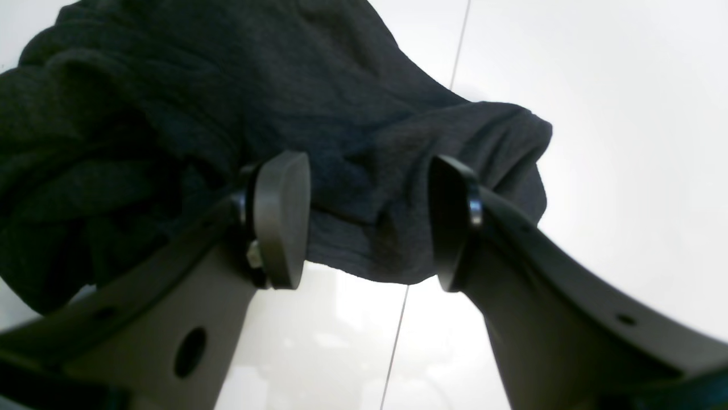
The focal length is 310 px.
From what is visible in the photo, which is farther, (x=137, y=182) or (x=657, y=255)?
(x=657, y=255)

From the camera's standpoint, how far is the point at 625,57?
234 millimetres

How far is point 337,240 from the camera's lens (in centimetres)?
20.8

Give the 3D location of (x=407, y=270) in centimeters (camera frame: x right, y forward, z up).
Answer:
(2.7, 20.1, -4.2)

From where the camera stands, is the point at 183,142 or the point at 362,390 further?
the point at 362,390

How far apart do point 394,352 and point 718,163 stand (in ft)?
0.959

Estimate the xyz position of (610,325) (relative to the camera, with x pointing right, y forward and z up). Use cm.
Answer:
(3.9, 4.9, -1.9)

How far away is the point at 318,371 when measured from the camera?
0.214m

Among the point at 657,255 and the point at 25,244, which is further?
the point at 657,255

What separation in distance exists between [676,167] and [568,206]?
9.6 cm

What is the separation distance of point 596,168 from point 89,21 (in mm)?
323

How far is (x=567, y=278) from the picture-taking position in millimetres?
60

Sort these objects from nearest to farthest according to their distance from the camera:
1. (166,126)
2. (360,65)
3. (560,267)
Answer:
(560,267)
(166,126)
(360,65)

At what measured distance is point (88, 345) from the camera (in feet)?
0.148

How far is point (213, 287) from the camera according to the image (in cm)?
7.5

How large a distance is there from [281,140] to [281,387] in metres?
0.165

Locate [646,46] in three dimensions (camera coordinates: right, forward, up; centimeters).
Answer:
(21.6, 23.5, 12.2)

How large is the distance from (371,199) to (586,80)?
190 millimetres

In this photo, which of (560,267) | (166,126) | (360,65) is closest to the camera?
(560,267)

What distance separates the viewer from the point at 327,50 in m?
0.192

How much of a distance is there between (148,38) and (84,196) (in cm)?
8.5

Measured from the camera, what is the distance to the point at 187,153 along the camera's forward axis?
14.9 centimetres

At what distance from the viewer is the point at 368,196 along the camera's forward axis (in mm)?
185
